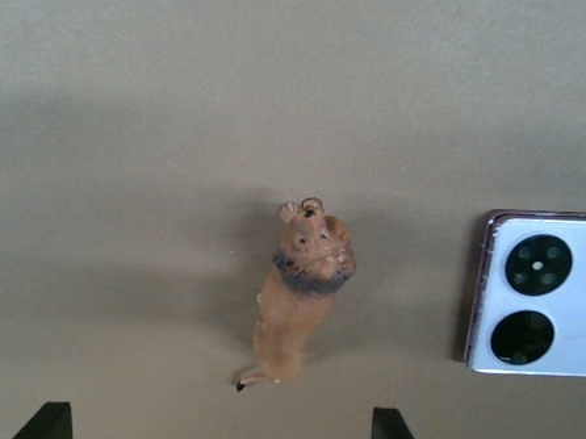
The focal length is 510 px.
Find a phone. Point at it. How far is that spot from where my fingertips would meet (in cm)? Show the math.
Where the fingertips would meet: at (223, 438), depth ~ 16.4 cm
Phone: at (559, 272), depth ~ 24.4 cm
Ahead = object depth - fingertip depth = 24.4 - 16.4 = 8.0 cm
Right of the fingertips ~ 15.7 cm
Down from the fingertips ~ -4.9 cm
Total distance = sqrt(ahead**2 + right**2 + down**2) = sqrt(8.0**2 + 15.7**2 + (-4.9)**2) = 18.3 cm
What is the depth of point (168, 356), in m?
0.29
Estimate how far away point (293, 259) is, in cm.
19.6
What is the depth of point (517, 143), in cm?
24.3
